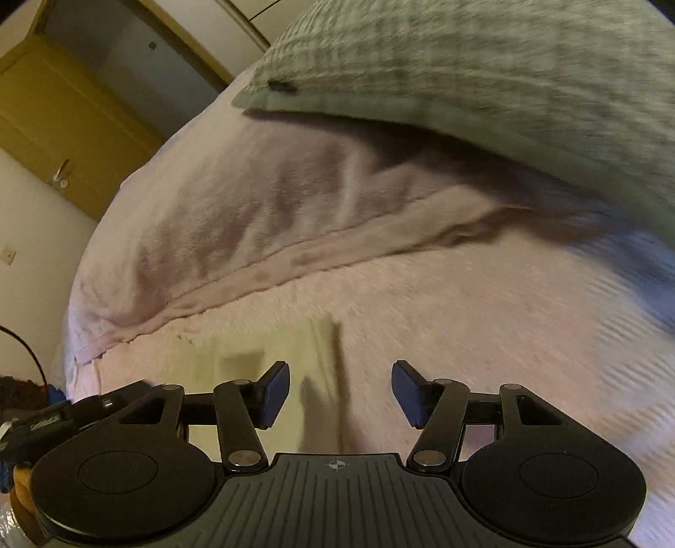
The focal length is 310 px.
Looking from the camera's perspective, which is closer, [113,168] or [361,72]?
[361,72]

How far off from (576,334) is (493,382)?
0.051m

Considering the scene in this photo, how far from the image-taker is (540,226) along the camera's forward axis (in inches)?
6.00

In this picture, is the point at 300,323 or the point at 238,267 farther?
the point at 238,267

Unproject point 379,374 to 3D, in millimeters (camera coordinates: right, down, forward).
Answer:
(28, 48, 180)

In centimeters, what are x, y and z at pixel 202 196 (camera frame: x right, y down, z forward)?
(-12.4, -9.2, 27.4)

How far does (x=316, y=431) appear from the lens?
0.176 metres

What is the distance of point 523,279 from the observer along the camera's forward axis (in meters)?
0.152

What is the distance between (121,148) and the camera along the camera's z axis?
5.036 ft

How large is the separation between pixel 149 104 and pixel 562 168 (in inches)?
97.86

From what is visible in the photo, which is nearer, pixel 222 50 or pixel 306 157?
pixel 306 157

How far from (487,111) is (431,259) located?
0.102 m

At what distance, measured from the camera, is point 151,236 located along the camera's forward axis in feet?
1.036

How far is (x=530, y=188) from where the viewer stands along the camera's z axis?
155 millimetres

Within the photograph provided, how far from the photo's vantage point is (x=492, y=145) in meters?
0.122

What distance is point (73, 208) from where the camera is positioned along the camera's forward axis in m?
1.375

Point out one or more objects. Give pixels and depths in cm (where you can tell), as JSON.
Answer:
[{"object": "garment", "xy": [312, 380], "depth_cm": 19.4}, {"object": "grey checked pillow", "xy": [485, 72], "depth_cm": 9.7}, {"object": "wooden door", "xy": [63, 114]}]

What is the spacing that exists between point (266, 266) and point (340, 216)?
87 mm
